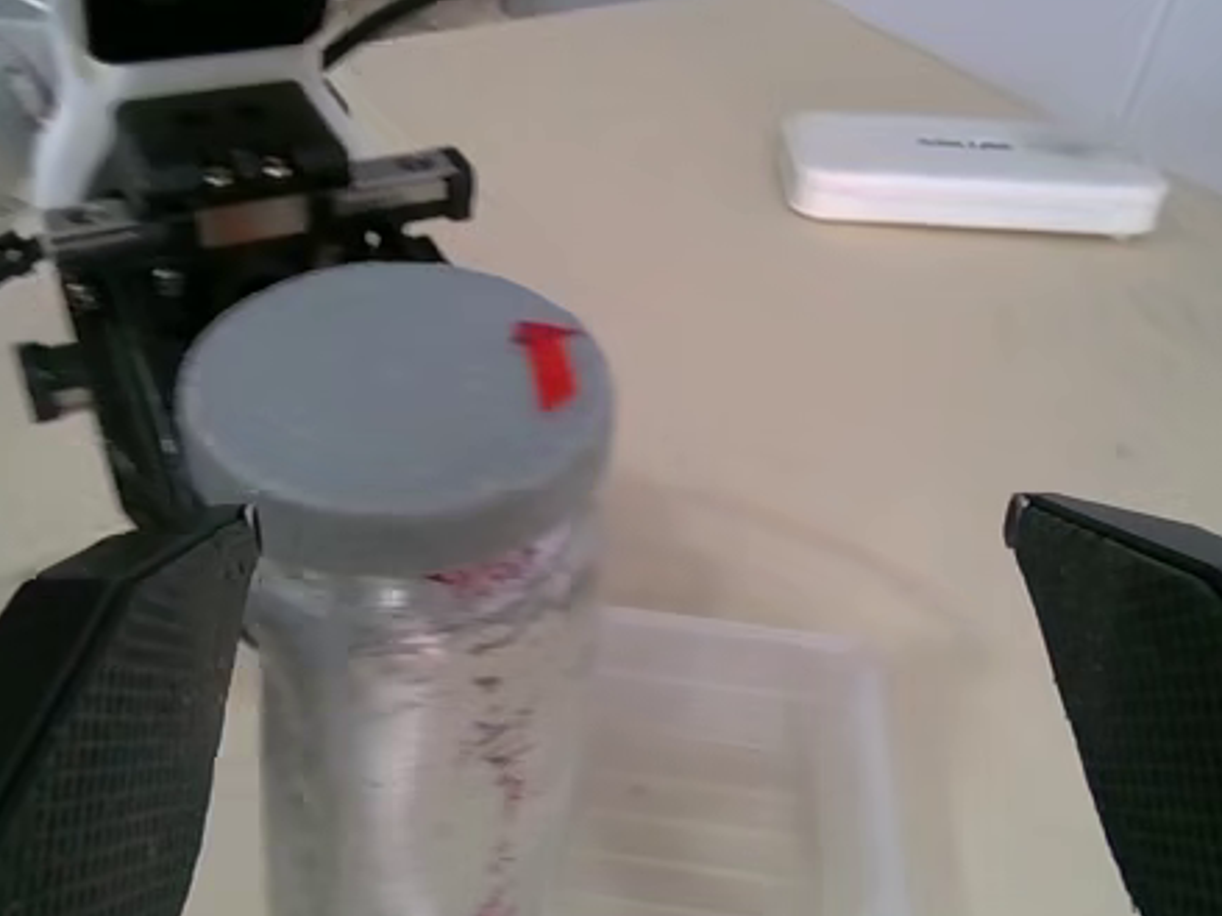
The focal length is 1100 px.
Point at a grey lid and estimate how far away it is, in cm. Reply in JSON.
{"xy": [363, 402], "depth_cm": 12.6}
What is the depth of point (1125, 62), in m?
0.688
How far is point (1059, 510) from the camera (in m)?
0.096
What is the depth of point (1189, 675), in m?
0.076
